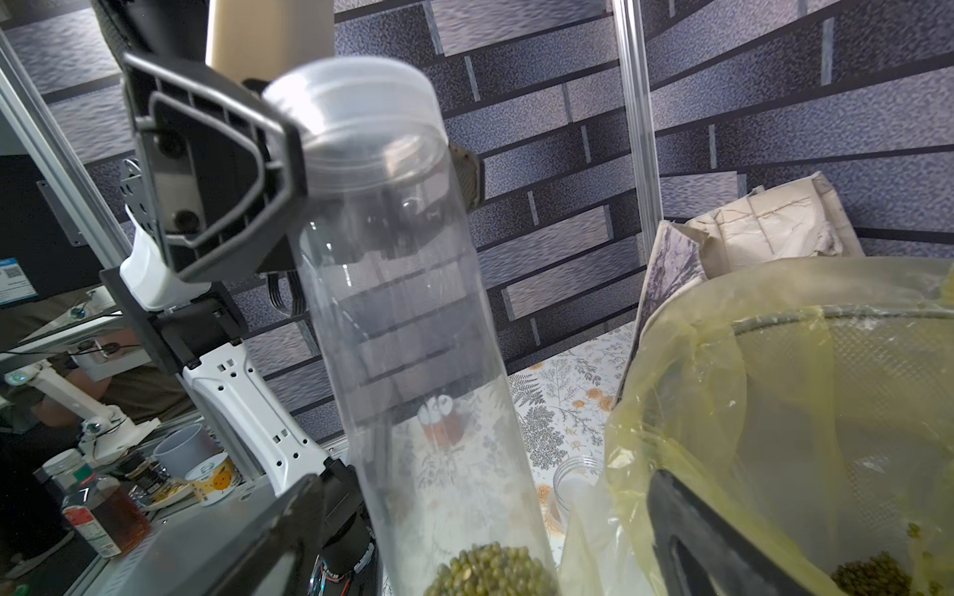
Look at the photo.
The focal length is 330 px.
The z-distance from the camera to the yellow bag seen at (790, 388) is 24.4 centimeters.
To be in line with the yellow bag, the fingertips should slide 22.5 centimeters to the right.
